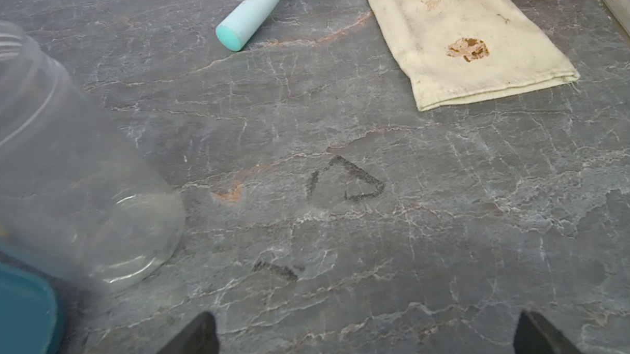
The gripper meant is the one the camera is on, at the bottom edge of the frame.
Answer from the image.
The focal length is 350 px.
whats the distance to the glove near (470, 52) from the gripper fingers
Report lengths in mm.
249mm
